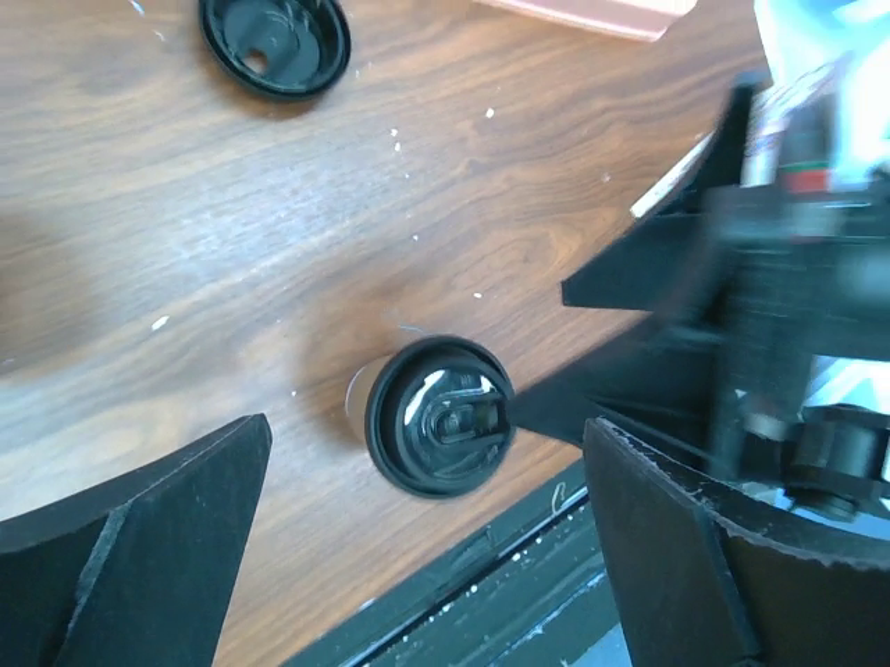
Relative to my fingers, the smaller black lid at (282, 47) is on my left.
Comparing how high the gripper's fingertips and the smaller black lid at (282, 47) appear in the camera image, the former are lower.
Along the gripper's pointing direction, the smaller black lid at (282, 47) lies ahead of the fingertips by 28.2 centimetres.
